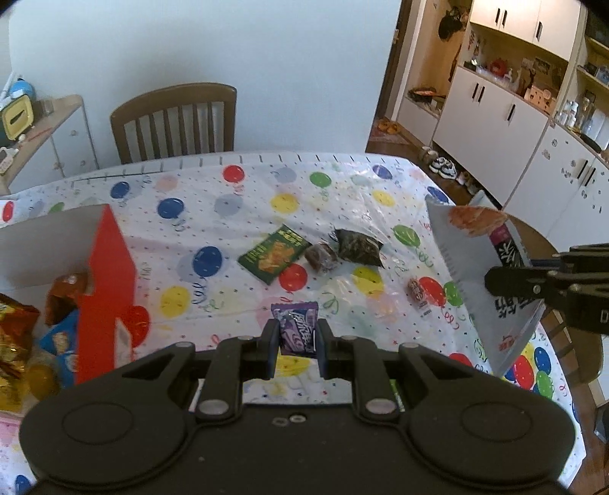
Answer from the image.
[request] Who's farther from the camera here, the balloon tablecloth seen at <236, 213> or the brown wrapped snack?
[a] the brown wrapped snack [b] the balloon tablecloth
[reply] [b] the balloon tablecloth
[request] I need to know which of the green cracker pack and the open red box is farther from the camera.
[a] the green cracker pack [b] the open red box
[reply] [a] the green cracker pack
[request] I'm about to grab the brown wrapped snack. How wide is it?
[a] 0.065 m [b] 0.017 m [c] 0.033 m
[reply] [c] 0.033 m
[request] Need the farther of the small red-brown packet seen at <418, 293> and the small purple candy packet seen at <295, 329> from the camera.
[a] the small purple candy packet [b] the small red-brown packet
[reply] [b] the small red-brown packet
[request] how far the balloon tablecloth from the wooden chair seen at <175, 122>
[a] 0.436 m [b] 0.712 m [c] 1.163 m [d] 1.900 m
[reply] [b] 0.712 m
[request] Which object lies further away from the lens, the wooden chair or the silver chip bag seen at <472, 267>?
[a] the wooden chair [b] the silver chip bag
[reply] [a] the wooden chair
